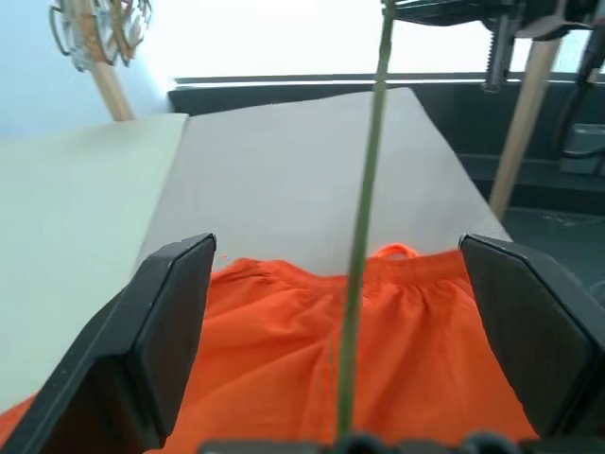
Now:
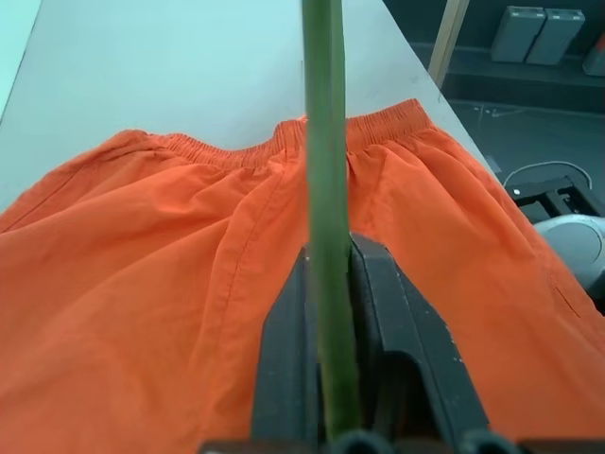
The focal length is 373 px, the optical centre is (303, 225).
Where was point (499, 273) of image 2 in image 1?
hidden
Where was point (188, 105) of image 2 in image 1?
[286, 233]
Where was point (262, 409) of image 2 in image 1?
on the gripper
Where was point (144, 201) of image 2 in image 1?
[256, 321]
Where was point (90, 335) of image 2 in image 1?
[211, 431]
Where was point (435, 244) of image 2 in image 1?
[501, 379]
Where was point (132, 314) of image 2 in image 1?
[244, 417]
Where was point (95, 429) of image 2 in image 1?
out of view
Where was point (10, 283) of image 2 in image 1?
hidden
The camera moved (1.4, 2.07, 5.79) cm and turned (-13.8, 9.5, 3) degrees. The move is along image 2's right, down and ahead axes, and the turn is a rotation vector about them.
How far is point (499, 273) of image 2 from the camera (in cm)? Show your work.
Match in image 1: hidden, so can't triangulate
Estimated depth ≈ 19.1 cm
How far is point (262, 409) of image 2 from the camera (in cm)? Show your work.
Match in image 1: it moves with the camera, so can't triangulate
Estimated depth ≈ 5.9 cm
